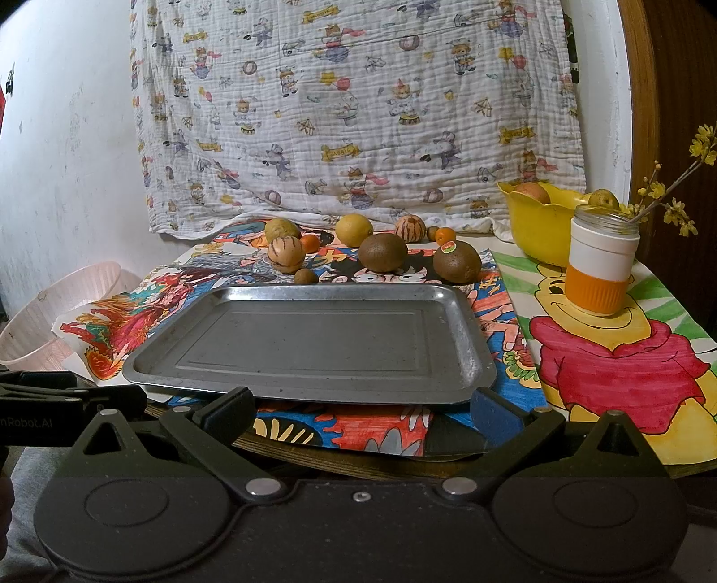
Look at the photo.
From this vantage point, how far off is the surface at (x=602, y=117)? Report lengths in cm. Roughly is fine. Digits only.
41
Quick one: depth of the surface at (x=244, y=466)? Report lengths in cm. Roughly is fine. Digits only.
6
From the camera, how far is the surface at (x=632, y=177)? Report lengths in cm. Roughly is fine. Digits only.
38
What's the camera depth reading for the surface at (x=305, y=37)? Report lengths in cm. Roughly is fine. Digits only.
46
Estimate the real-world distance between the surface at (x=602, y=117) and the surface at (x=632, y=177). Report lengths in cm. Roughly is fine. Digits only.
13
